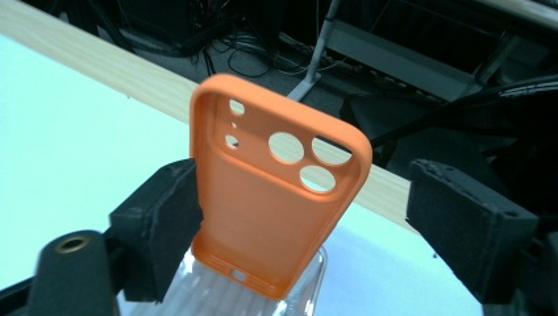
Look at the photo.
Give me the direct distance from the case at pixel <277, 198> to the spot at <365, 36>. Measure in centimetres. Roughly 145.8 cm.
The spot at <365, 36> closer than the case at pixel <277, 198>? No.
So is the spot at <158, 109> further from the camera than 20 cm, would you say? Yes.
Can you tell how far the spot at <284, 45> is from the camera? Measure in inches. Roughly 75.4 in.
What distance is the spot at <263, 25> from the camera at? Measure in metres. Roughly 1.642 m.
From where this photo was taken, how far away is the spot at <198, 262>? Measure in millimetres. Roughly 212 mm.
